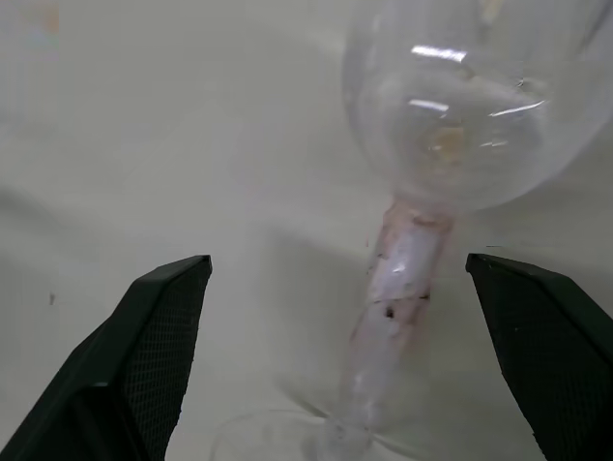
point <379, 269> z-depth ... 4.6 inches
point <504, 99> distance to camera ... 3.8 inches
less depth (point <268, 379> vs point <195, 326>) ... Point <195, 326>
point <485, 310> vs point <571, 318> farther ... Point <485, 310>
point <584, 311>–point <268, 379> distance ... 4.7 inches
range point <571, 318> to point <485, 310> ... 1.2 inches
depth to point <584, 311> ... 2.6 inches
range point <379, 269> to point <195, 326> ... 2.2 inches
